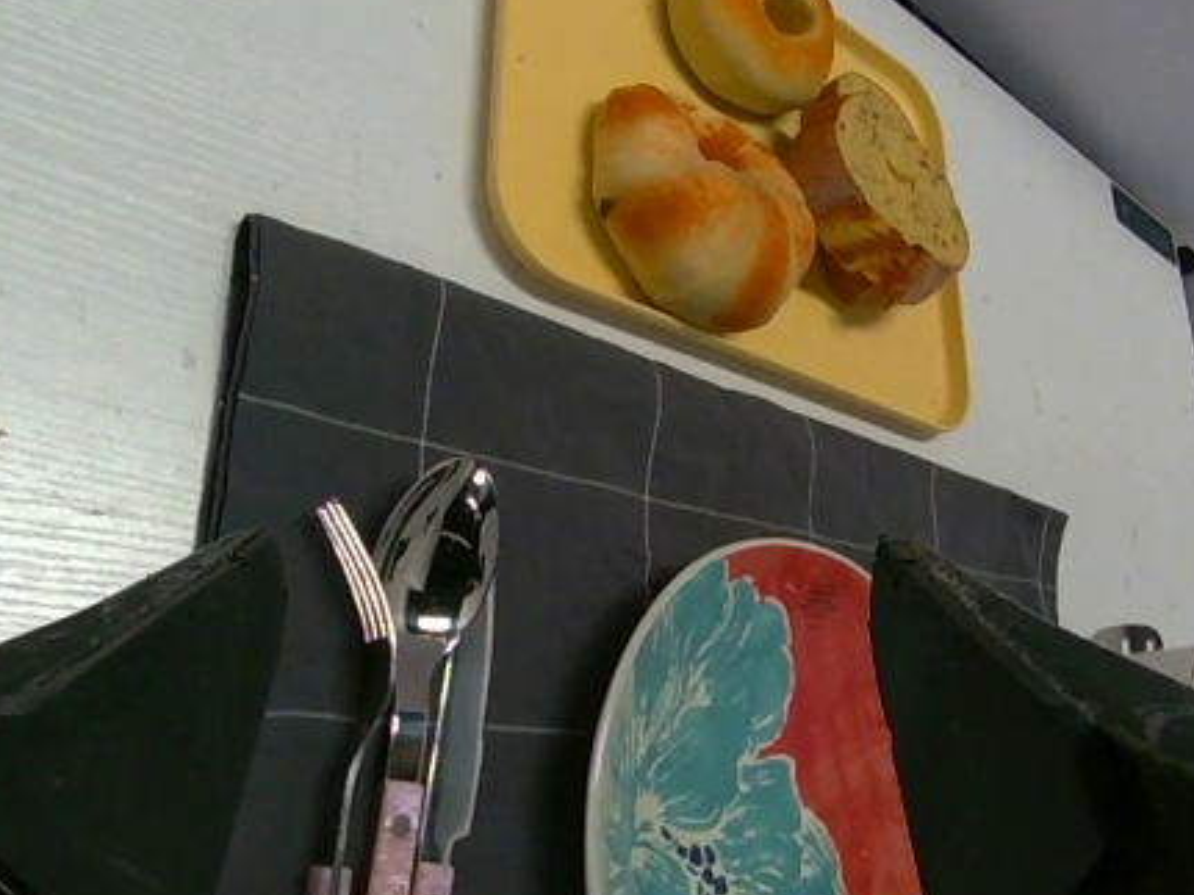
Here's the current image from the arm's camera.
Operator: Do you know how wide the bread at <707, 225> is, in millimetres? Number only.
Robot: 94
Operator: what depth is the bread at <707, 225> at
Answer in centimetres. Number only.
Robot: 41
